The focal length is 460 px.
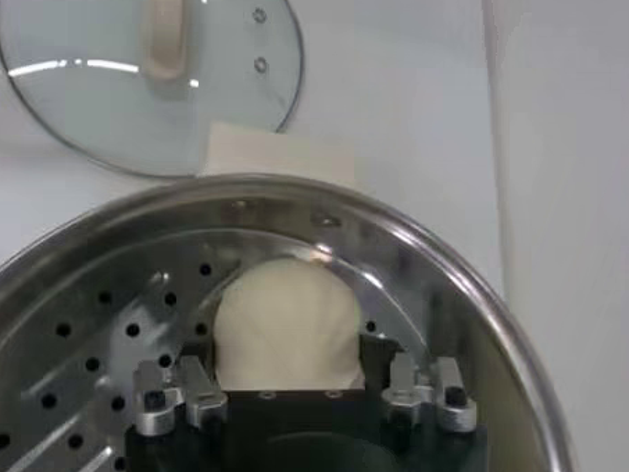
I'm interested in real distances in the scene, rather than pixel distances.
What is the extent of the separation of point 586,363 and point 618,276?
0.089 metres

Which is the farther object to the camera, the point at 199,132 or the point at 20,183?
the point at 199,132

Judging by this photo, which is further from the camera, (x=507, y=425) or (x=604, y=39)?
(x=604, y=39)

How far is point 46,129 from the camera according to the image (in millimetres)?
371

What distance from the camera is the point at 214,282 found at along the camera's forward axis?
0.251m

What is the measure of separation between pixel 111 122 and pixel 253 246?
224 mm

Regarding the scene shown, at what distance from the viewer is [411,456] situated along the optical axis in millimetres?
140

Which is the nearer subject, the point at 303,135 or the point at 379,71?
the point at 303,135

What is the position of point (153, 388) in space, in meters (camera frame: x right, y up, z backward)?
(-0.055, -0.052, -0.152)

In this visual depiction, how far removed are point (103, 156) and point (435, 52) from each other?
393 mm

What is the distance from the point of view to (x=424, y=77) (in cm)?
53.7

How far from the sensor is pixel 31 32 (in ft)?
1.255

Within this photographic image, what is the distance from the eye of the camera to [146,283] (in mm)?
234

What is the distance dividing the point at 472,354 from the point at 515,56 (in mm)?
435

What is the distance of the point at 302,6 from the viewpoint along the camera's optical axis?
1.631ft

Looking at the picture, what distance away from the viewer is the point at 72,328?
21.4 centimetres

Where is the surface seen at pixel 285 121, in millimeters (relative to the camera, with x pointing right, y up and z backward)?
(-30, 113, -455)

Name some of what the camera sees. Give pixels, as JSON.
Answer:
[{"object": "paper slip", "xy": [279, 153]}]
